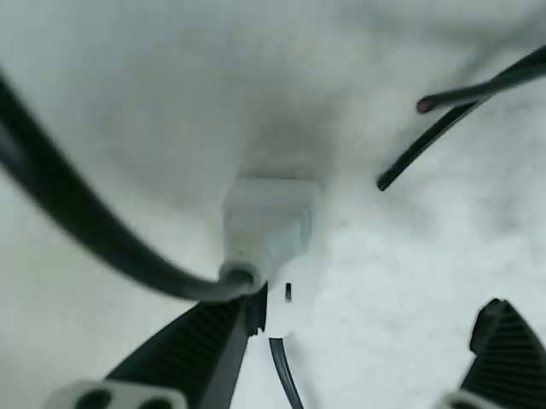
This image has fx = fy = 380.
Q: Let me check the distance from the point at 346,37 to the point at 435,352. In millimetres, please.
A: 128 millimetres
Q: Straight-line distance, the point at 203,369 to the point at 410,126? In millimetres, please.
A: 87 millimetres
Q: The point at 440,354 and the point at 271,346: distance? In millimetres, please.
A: 69 millimetres
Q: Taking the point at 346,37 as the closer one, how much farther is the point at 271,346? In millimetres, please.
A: 55 millimetres
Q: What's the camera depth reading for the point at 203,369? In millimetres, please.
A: 83 millimetres
